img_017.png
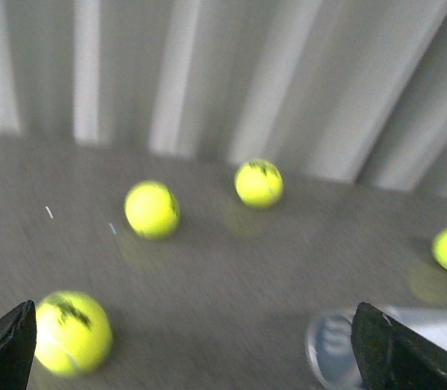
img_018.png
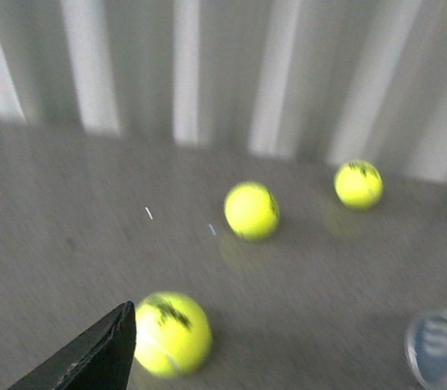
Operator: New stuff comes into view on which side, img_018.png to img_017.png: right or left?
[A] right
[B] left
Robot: [A]
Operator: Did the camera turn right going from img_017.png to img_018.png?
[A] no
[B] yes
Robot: [A]
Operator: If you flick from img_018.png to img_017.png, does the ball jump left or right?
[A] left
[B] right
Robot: [A]
